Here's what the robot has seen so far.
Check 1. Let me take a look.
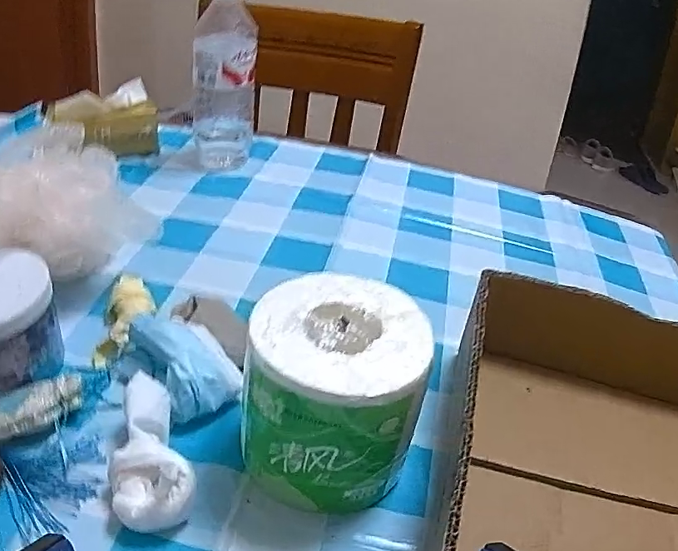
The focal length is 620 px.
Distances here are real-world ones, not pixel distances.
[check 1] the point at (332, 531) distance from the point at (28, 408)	196 mm
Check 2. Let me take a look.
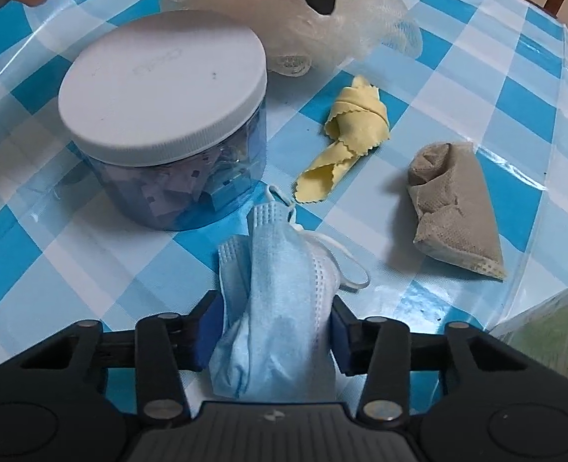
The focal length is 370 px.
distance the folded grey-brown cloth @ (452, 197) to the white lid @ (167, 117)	133 mm
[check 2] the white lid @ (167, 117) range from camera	131 mm
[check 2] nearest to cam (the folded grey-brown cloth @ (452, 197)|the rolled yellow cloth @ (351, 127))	The folded grey-brown cloth
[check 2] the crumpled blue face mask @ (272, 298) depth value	131 mm
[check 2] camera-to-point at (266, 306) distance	130 mm
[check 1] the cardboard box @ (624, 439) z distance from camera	390 mm
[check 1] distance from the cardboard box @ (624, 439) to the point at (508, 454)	97 mm
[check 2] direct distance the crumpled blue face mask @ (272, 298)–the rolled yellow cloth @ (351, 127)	112 mm
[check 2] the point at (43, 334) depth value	156 mm
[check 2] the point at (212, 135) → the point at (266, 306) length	66 mm
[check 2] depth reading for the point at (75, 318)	162 mm
